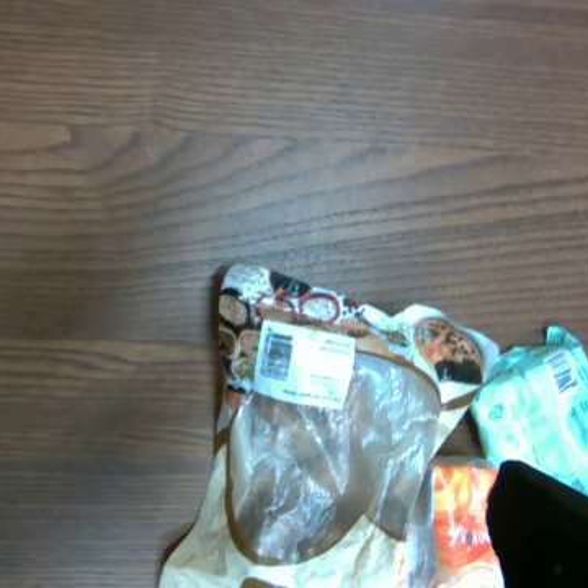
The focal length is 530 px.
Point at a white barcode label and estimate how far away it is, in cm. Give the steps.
Position in the image: (306, 356)
Endpoints: (259, 356), (350, 375)
Apparent size = √((350 - 259)² + (375 - 356)²) = 93 px
Physical size ≈ 4.7 cm
Distance = focal length × physical size / apparent size = 530 × 4.7 / 93 = 26.8 cm
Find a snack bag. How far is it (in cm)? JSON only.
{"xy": [538, 409], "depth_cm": 31.2}
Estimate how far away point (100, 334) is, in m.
0.31
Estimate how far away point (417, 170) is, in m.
0.32
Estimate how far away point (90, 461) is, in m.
0.31
